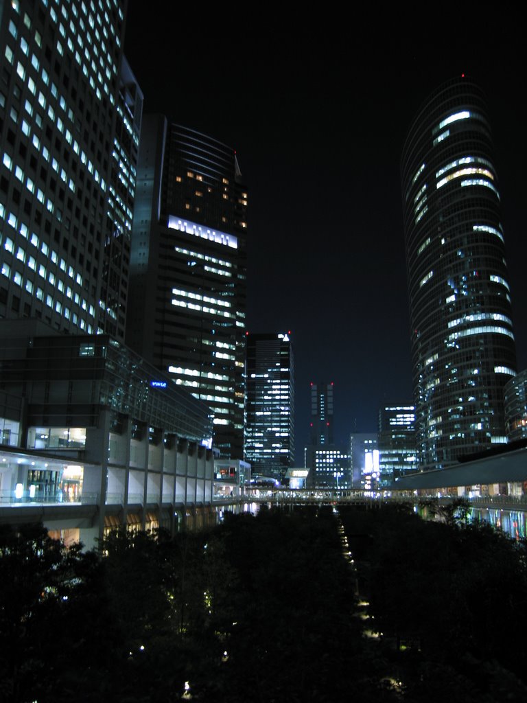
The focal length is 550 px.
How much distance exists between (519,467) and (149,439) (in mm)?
51926

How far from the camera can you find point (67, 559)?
20.1 m

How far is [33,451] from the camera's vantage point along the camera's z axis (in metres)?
48.5

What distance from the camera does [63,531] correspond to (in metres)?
52.8

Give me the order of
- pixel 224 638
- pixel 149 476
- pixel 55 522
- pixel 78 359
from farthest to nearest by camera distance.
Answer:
pixel 149 476 > pixel 78 359 > pixel 55 522 > pixel 224 638

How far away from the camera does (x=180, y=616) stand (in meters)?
38.1

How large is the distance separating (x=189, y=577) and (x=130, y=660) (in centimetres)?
2083

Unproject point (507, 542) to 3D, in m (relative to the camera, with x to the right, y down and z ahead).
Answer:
(19.71, 15.44, 44.69)

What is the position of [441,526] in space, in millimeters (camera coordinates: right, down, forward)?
(19589, 19287, 60844)

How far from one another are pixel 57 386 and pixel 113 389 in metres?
6.44

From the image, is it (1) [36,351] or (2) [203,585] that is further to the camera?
(1) [36,351]

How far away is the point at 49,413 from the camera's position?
6344 cm

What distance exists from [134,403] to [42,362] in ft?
46.0

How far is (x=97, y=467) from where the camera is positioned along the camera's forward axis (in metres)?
59.3

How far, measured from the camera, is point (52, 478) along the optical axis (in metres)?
62.3

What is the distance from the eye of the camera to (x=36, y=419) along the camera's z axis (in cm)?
6356

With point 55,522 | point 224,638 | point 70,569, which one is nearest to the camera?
point 70,569

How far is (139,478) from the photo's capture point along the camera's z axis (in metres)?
73.9

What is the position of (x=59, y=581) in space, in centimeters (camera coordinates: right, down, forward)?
(-735, 827, 1992)

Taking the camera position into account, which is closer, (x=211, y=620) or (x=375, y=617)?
(x=211, y=620)

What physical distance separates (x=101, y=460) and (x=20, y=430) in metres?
10.8

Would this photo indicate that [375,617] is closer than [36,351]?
Yes

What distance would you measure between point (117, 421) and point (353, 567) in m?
38.6
